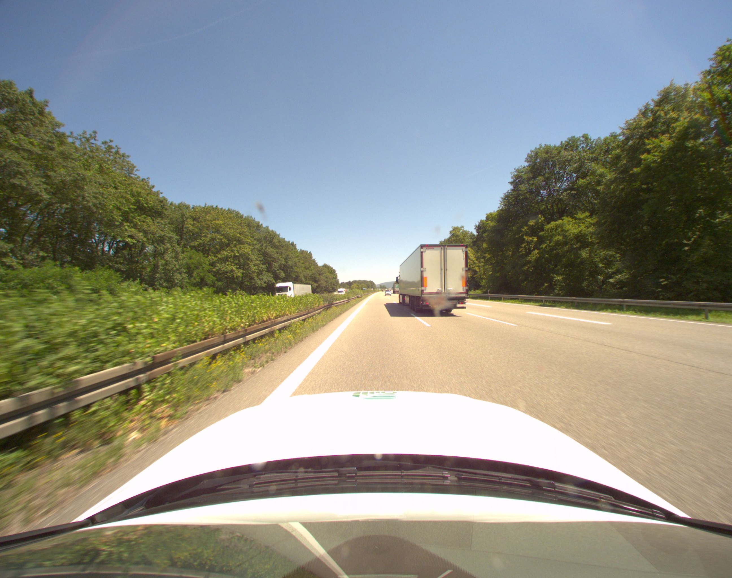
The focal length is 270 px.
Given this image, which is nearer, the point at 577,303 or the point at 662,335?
the point at 662,335

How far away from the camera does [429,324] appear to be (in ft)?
38.8

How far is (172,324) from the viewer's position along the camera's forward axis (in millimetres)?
4193

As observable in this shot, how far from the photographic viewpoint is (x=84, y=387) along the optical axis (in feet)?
9.02

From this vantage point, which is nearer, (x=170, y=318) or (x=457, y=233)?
(x=170, y=318)

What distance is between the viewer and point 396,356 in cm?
629

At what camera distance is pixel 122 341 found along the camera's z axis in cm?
340

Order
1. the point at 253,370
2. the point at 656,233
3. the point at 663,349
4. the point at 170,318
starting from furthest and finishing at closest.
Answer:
the point at 656,233 > the point at 663,349 > the point at 253,370 > the point at 170,318

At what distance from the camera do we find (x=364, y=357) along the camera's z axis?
625 centimetres

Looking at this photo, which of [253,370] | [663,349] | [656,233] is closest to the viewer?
[253,370]

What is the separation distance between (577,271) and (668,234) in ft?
30.1

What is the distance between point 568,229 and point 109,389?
114 ft

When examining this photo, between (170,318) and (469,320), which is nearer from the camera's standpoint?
(170,318)

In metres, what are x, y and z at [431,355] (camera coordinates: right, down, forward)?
(1.38, 1.54, 6.33)

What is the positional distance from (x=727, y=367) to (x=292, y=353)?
8597mm

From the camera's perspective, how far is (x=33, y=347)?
216cm

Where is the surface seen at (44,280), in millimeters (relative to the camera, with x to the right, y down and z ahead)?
(-25774, -530, 21631)

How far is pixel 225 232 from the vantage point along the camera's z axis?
2088 inches

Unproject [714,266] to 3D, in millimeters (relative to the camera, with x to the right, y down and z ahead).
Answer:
(22403, -1364, 17842)

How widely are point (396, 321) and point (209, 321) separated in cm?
928

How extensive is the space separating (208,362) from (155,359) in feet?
2.42

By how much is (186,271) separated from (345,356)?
172ft

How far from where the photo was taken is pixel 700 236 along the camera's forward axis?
60.0 feet
